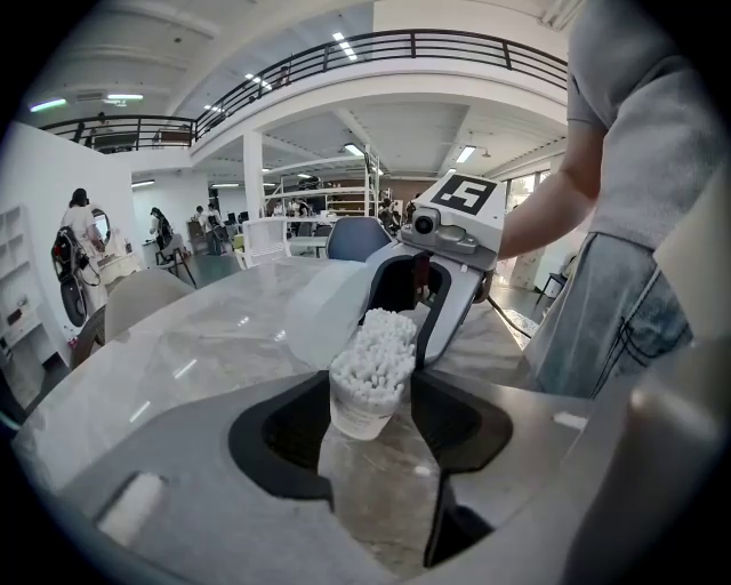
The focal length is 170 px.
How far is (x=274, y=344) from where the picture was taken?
0.679 ft

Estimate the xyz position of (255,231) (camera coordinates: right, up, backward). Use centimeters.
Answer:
(-104.8, 51.2, -139.7)

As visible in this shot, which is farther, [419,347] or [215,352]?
[215,352]

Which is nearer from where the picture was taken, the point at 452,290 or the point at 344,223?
the point at 452,290

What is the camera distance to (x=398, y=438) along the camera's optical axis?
4.51 inches

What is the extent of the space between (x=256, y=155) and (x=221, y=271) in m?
2.148

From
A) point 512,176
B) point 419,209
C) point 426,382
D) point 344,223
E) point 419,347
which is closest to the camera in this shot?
point 426,382

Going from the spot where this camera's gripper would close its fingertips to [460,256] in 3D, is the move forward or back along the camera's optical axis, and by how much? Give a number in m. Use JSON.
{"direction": "forward", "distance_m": 0.041}

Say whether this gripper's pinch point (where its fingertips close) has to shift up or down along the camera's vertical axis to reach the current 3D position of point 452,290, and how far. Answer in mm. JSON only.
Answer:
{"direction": "up", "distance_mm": 50}

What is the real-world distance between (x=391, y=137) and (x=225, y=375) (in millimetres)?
4639

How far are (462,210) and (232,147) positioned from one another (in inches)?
199.14

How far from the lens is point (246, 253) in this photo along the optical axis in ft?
4.685

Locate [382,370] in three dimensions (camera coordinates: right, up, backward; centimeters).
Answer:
(0.8, -5.2, -9.9)

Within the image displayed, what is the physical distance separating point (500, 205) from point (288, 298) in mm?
351

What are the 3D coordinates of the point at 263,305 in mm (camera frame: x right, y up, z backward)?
(-195, -36, -291)

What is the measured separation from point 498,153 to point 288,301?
5336mm

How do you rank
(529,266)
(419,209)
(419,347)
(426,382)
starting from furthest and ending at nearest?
1. (529,266)
2. (419,209)
3. (419,347)
4. (426,382)

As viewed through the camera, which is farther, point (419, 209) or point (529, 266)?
point (529, 266)

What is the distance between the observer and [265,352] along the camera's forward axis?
0.631 feet

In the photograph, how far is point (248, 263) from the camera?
146.0 cm

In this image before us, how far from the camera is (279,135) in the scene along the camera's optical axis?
2.775 metres

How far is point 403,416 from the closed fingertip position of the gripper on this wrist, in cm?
7.1

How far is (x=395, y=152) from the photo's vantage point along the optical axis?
4032 millimetres

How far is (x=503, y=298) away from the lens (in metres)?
1.891

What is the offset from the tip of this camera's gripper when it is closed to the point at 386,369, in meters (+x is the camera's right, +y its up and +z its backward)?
(0.003, 0.002, 0.010)

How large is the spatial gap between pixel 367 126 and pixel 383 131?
417 mm

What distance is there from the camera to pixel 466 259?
147mm
